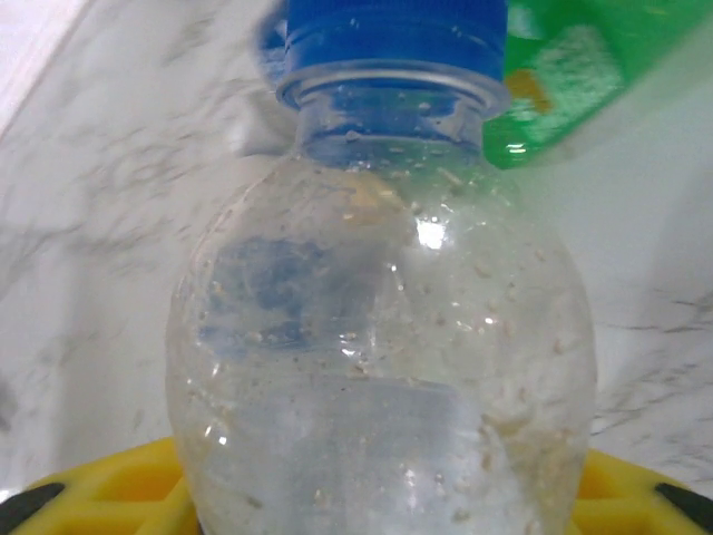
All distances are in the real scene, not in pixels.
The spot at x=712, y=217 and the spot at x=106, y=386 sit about 38.6 cm from each other.
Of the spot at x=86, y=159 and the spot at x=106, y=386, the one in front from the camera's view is the spot at x=106, y=386.
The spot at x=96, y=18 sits 44.0 cm from the camera.
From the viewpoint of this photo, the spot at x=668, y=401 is 13.6 cm away.
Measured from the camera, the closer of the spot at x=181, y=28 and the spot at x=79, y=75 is the spot at x=181, y=28.
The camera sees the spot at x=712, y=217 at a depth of 13.5 cm.
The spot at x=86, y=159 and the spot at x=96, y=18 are 15.3 cm apart.
